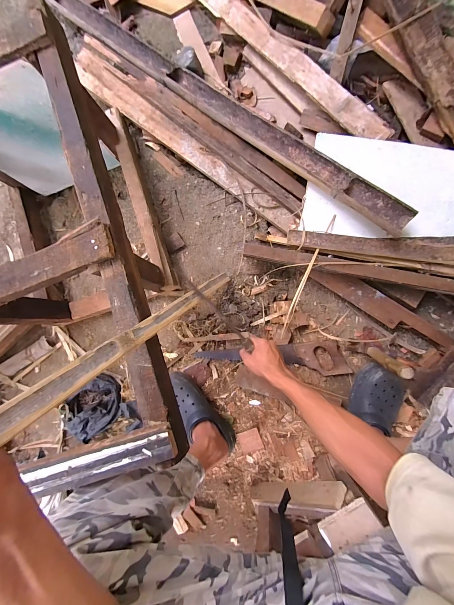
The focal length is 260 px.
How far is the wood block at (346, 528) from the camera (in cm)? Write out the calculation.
Opposite edges: (325, 541), (373, 512)
Physical size ~ 10.2 cm
Size in pixels = sqrt((373 - 325)**2 + (541 - 512)**2) = 56 px
Depth = focal length * physical size / size in pixels = 260 * 10.2 / 56 = 47.4 cm
